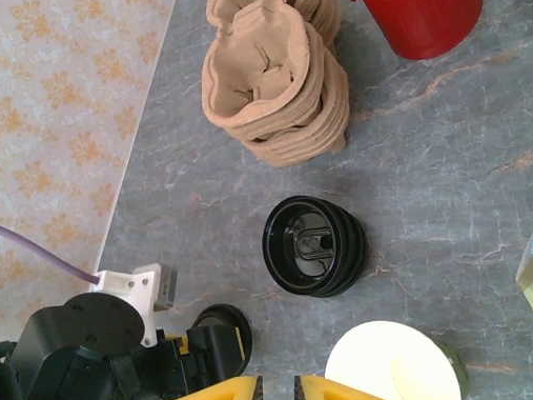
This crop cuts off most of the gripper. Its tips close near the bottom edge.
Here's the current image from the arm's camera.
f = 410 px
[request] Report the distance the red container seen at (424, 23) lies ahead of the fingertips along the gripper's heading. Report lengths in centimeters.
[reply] 33.2 cm
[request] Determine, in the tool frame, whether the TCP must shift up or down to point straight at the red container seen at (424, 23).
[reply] up
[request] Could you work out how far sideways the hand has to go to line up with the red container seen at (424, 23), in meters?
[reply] right by 0.127 m
